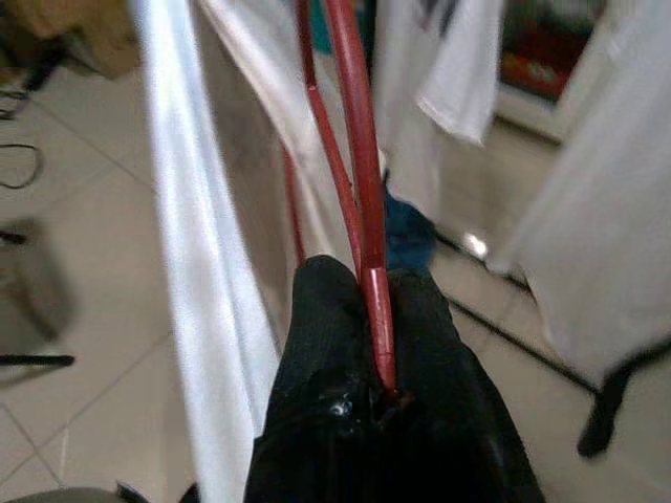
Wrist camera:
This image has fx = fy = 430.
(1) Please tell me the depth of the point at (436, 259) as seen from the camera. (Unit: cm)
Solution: approximately 103.5cm
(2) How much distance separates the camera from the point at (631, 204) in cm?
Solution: approximately 63.4cm
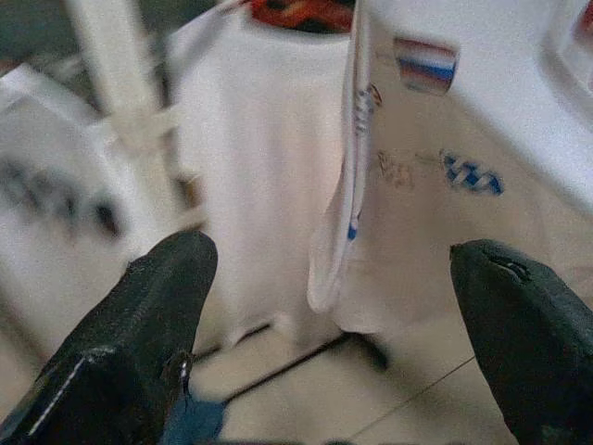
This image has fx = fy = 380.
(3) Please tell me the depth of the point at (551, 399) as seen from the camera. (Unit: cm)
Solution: approximately 6.5cm
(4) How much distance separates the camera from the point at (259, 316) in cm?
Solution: approximately 97.1cm
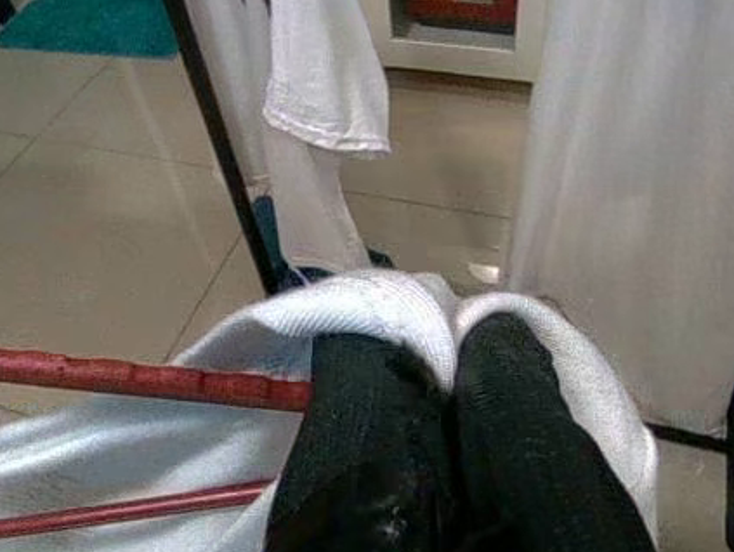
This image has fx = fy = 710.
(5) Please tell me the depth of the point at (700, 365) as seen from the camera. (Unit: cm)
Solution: approximately 76.2cm
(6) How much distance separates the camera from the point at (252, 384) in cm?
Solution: approximately 10.6cm
